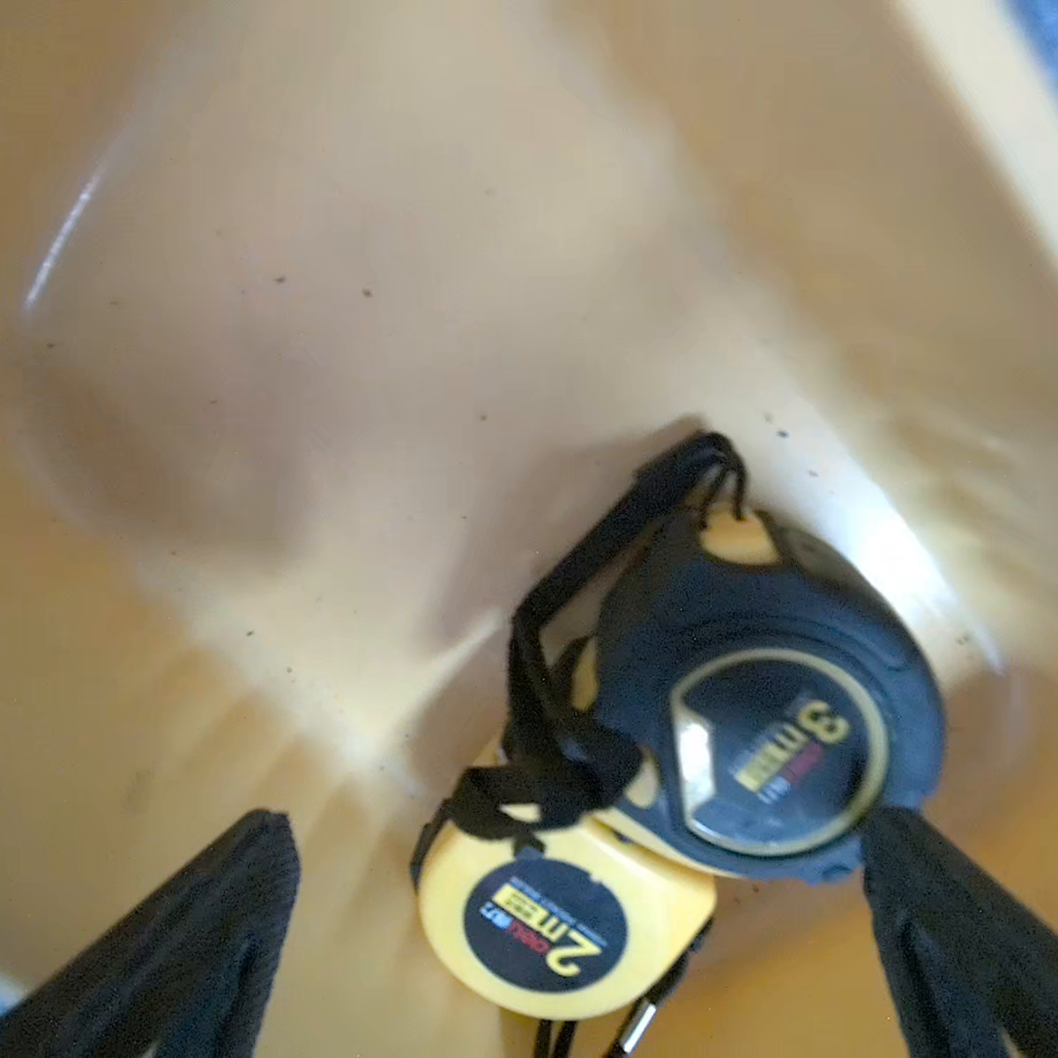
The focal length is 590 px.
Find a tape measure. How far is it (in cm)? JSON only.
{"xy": [713, 733], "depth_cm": 10.0}
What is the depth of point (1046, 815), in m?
0.124
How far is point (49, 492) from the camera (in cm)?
13.1
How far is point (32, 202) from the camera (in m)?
0.110
